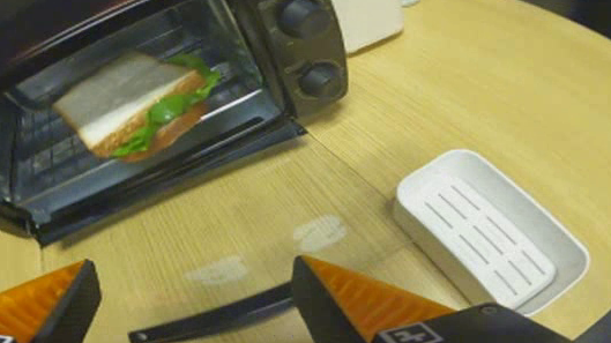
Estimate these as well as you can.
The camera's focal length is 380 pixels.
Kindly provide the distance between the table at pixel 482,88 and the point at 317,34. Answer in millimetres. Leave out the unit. 190
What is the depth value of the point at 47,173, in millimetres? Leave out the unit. 308
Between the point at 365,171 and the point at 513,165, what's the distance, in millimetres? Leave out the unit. 135
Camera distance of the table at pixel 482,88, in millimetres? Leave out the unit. 348
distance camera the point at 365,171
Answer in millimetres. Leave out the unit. 317
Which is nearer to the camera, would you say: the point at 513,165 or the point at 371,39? point at 513,165
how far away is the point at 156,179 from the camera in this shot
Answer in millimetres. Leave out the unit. 312
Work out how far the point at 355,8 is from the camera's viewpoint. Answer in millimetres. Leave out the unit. 365
